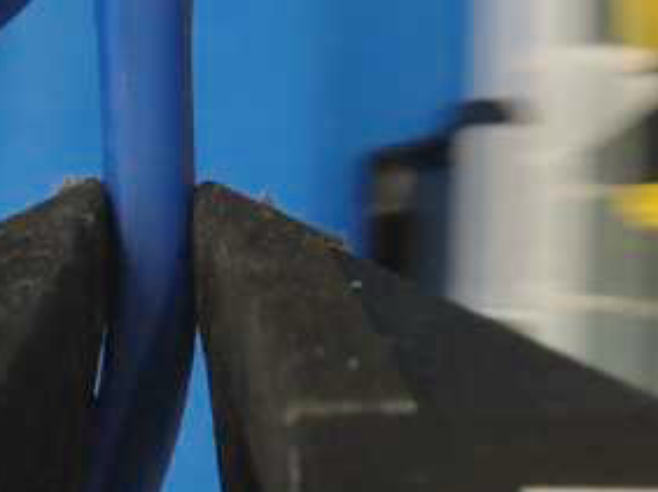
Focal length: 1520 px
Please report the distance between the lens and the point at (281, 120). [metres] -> Roughly 0.334 m.
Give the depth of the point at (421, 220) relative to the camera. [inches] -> Roughly 12.1 in.
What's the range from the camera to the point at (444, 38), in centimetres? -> Roughly 33.9 cm.
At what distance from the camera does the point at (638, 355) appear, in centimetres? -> Roughly 32.9 cm.
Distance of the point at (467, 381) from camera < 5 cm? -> No.
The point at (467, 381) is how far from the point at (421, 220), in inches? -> Roughly 8.4 in.
